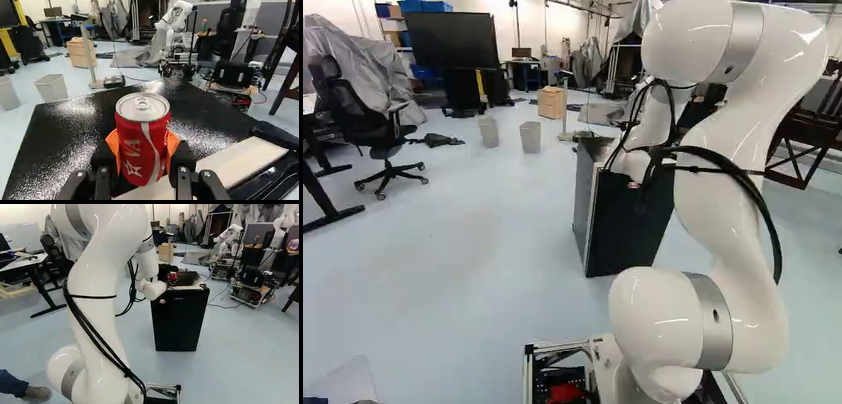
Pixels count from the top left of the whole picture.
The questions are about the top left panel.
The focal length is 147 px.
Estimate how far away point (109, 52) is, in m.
4.714
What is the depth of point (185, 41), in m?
2.256
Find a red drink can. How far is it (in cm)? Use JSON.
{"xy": [138, 161], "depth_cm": 15.8}
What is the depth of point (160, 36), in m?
2.665
